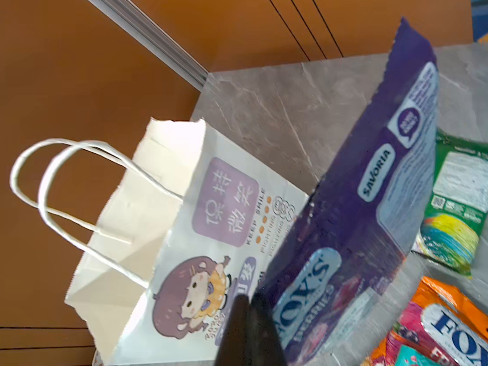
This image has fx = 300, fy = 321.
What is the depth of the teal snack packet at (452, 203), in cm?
36.4
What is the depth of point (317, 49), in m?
0.58
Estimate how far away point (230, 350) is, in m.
0.07
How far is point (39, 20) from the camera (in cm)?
56.3
